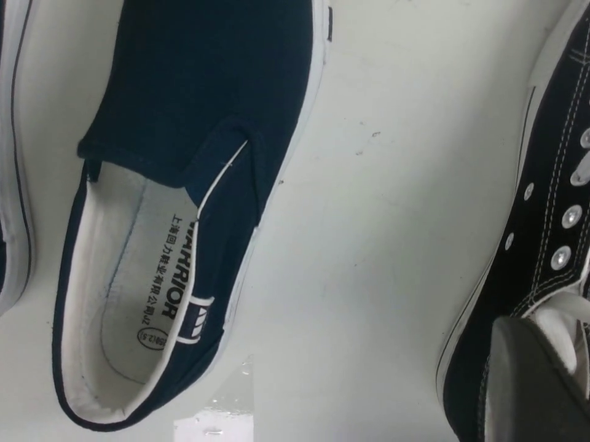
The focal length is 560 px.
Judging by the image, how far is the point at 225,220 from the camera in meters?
0.254

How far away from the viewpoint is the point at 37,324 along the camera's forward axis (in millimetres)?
325

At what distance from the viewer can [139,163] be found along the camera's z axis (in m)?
0.216

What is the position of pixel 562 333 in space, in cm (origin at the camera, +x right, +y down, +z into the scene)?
(12.0, 5.1, 24.2)

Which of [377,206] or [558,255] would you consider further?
[377,206]

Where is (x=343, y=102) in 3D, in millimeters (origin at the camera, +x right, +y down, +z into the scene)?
(26, -63, 298)

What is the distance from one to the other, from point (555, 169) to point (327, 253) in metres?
0.127

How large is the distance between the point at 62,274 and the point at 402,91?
0.188m

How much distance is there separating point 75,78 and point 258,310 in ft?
0.514

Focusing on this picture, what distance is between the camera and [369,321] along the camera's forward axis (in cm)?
31.0

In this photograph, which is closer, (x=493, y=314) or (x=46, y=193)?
(x=493, y=314)

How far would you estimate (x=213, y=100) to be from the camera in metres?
0.240

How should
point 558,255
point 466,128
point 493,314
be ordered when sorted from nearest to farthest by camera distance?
point 558,255 → point 493,314 → point 466,128

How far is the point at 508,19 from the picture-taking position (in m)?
0.287

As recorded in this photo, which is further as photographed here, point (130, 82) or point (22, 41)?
point (22, 41)

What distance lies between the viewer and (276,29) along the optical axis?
0.832 ft

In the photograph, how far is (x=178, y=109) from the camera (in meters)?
0.229

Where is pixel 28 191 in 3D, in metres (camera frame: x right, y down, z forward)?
(-0.143, -0.016, 0.316)

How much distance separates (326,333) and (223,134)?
0.130m

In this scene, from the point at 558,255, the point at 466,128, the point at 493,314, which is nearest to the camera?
the point at 558,255

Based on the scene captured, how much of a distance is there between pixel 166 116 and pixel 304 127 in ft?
0.296

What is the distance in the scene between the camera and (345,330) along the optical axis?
0.311 metres

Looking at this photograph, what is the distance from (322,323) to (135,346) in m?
0.099
